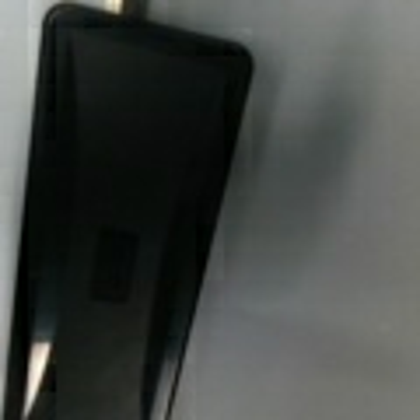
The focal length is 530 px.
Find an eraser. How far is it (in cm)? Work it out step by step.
Pixel: (124, 229)
Opposite edges: (27, 210), (212, 229)
Size in pixels = sqrt((212 - 27)^2 + (229 - 210)^2) = 186 px
True size ≈ 4.7 cm
Distance = focal length * true size / size in pixels = 530 * 4.7 / 186 = 13.4 cm
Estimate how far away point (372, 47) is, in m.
0.172
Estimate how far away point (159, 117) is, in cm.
12.9
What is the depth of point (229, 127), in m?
0.133
